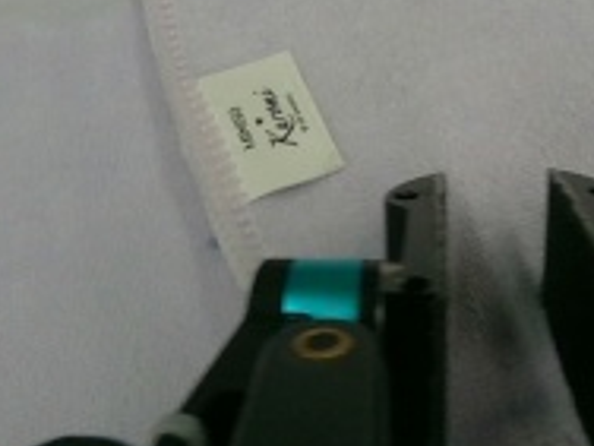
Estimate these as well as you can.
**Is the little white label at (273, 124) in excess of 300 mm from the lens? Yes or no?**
No

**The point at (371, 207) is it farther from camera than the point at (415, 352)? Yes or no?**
Yes

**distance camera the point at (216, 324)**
~156 mm

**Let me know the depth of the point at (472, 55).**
~164 mm

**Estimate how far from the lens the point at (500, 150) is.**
~149 mm

